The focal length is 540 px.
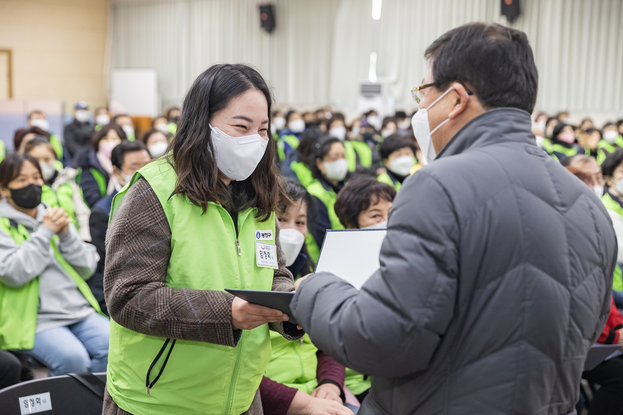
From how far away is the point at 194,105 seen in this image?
132 centimetres

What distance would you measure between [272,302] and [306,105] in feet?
40.5

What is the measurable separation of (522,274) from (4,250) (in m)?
2.23

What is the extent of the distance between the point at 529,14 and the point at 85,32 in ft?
36.4

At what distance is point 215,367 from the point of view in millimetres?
1263

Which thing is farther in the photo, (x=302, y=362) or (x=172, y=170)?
(x=302, y=362)

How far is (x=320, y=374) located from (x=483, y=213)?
4.60ft

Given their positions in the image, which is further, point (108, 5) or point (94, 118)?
point (108, 5)

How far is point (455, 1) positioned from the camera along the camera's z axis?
11344 mm

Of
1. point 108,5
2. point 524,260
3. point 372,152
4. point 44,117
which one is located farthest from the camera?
point 108,5

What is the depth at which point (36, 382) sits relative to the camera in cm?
163

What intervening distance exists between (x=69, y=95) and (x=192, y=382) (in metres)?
14.8

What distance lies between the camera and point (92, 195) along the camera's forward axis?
454 cm

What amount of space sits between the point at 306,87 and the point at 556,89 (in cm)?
550

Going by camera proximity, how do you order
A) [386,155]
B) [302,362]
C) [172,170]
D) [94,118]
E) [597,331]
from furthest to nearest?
[94,118]
[386,155]
[302,362]
[172,170]
[597,331]

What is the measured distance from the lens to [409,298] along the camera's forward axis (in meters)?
0.85

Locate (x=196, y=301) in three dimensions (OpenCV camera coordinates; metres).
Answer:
(-0.25, 0.21, 1.18)

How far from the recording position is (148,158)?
3559 mm

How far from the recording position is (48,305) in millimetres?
2484

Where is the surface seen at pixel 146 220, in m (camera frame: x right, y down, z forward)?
(-0.36, 0.03, 1.19)

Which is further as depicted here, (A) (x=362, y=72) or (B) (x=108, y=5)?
(B) (x=108, y=5)

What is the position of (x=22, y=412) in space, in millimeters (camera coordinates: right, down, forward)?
(-854, 606, 1597)

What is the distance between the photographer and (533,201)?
903 millimetres
